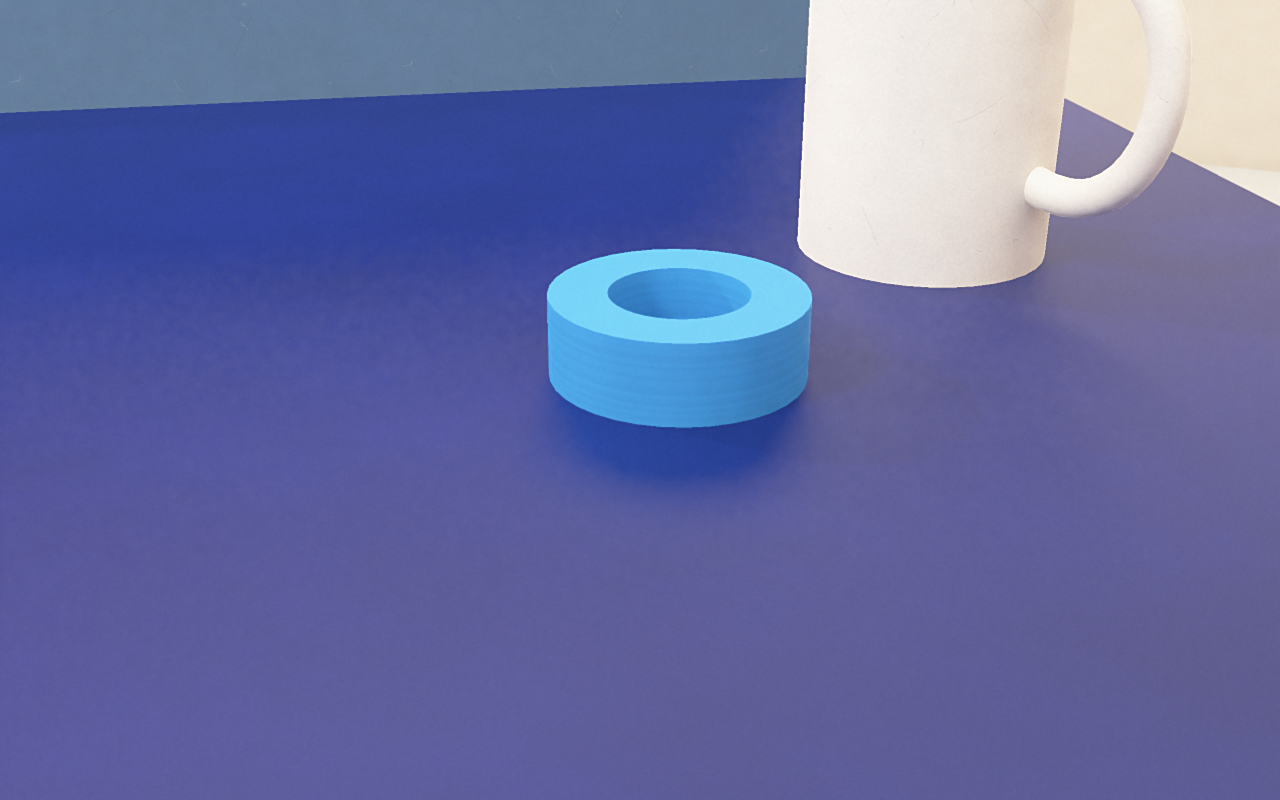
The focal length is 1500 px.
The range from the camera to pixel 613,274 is thirteen inches.
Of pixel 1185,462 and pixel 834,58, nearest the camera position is pixel 1185,462.
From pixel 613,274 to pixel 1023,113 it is five inches.
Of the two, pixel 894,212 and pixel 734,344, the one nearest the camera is pixel 734,344.
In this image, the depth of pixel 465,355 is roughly fourteen inches.
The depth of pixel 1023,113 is fifteen inches.
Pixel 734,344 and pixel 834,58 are four inches apart.
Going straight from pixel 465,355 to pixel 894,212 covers five inches.
